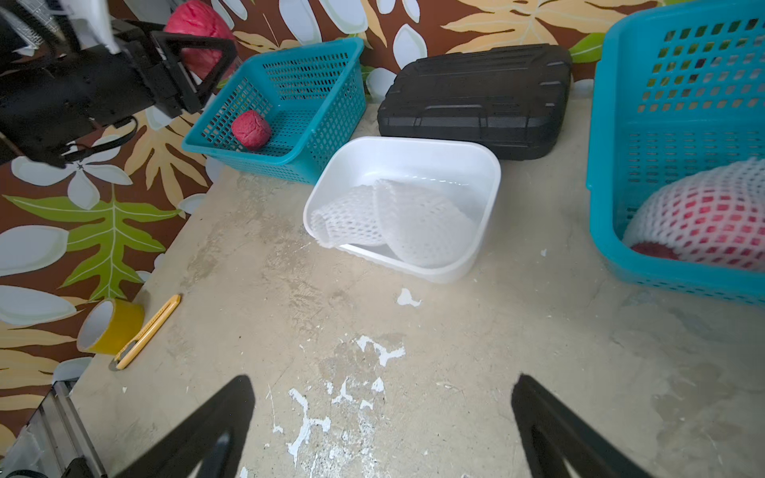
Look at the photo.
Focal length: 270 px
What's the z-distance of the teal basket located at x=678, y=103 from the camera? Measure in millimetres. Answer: ~292 mm
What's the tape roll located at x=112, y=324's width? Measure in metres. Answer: ~0.099 m
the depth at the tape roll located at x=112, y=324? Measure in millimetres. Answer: ~470 mm
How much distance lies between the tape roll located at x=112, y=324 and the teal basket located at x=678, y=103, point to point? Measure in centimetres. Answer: ~86.0 cm
